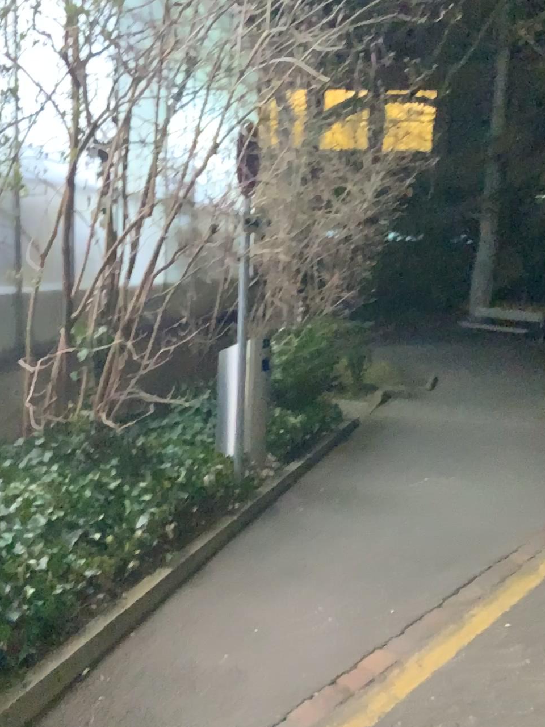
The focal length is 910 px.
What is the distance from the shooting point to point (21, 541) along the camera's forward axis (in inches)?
143

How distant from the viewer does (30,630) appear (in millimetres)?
3304

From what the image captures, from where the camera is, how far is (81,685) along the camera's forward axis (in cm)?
326

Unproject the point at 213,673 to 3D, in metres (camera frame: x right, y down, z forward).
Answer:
(-0.23, 1.20, 3.45)

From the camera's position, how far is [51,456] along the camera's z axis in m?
4.63

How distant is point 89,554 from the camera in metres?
3.95

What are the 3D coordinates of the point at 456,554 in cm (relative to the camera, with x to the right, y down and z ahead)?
(101, 105, 492)

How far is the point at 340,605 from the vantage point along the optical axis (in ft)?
13.8

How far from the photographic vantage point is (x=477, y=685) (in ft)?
11.3

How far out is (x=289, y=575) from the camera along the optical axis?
4539 mm

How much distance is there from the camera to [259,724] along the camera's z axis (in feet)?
10.1
